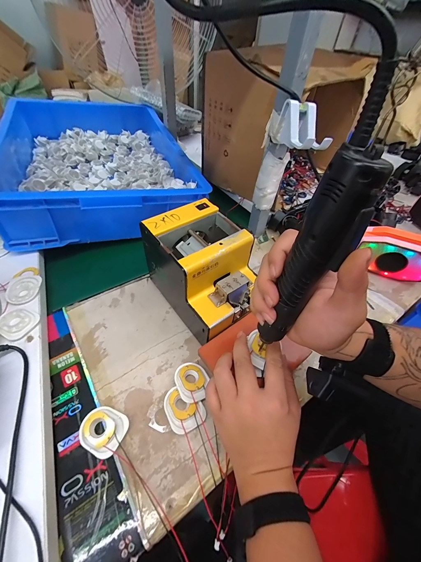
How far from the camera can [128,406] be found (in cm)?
32.6

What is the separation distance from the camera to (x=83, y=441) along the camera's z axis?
0.29 metres

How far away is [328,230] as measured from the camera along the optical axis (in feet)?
0.56

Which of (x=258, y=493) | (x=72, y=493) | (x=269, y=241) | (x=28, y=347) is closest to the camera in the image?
(x=258, y=493)

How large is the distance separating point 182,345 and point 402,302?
432 mm

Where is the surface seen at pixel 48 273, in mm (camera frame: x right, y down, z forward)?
(-358, -17, 519)

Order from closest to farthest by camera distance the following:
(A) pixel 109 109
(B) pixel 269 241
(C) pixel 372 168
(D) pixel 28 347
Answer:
(C) pixel 372 168 → (D) pixel 28 347 → (B) pixel 269 241 → (A) pixel 109 109

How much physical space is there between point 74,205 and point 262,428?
17.88 inches

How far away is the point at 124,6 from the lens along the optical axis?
0.96 metres

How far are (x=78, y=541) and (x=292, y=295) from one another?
33.0cm

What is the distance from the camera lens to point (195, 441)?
0.30 metres

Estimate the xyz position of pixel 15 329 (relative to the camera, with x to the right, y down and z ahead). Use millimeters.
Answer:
(-295, 74, 356)

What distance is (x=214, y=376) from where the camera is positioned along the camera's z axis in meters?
0.29

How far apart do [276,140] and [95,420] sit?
506 millimetres

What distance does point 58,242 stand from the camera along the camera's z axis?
1.546ft

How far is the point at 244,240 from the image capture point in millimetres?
344

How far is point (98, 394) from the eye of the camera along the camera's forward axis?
0.34 metres

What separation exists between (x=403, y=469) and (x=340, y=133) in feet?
2.58

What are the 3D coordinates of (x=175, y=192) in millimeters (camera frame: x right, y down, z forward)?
(-72, -182, 483)

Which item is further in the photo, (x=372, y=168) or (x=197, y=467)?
(x=197, y=467)

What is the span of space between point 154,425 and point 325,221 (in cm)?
31.2

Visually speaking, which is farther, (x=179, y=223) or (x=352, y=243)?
(x=179, y=223)

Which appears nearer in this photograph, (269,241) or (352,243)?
(352,243)
